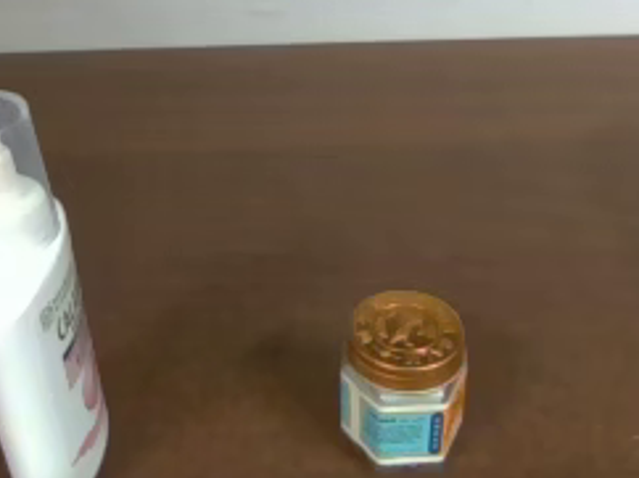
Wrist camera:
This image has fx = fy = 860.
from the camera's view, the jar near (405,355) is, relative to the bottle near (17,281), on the right.
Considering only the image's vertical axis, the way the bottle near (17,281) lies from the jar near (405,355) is up.
